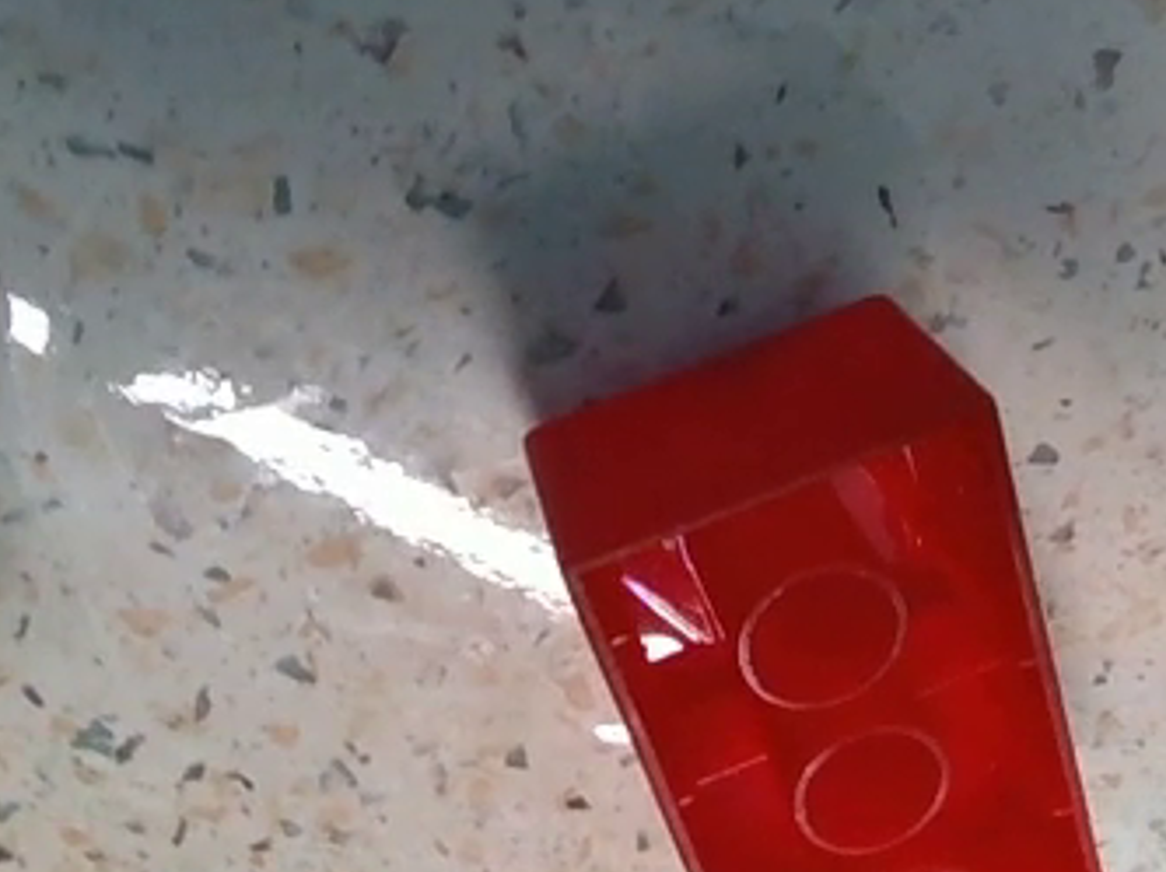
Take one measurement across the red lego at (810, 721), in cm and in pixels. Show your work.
Actual size ≈ 3.2 cm
Opposite edges: (648, 783), (1044, 633)
Size in the image = √((1044 − 648)² + (783 − 633)²) = 423 px
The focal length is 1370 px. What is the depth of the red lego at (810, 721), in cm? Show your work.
Distance from the camera = focal length × actual size / size in the image = 1370 × 3.2 / 423 = 10.4 cm
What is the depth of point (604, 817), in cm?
13.0
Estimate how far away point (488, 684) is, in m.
0.122
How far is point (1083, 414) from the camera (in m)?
0.122
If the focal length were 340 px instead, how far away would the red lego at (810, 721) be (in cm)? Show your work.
Distance from the camera = focal length × actual size / size in the image = 340 × 3.2 / 423 = 2.6 cm
